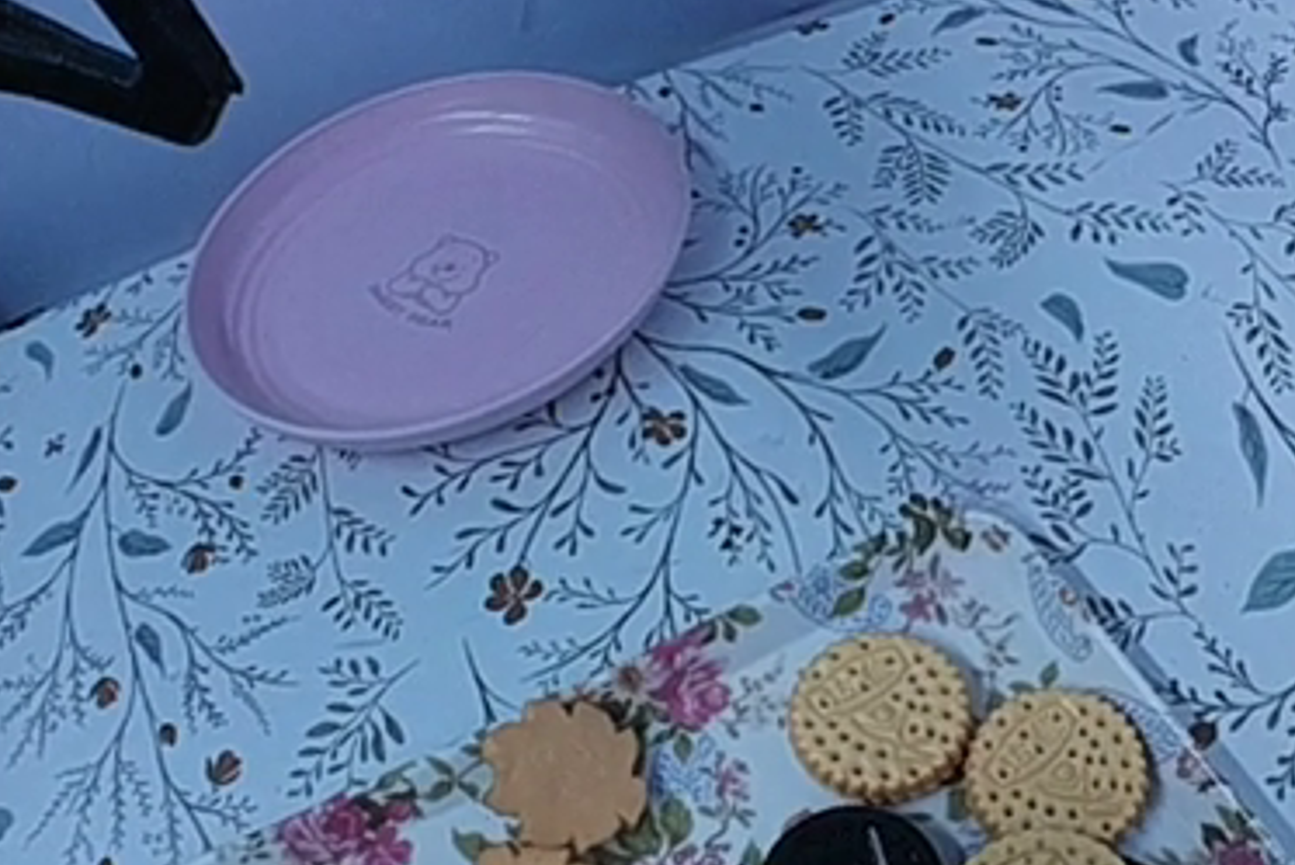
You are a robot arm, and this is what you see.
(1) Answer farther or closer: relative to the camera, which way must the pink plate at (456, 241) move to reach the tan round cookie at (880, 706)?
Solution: Closer
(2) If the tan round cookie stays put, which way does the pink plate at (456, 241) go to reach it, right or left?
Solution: Right
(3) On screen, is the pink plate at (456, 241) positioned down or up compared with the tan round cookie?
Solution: Up
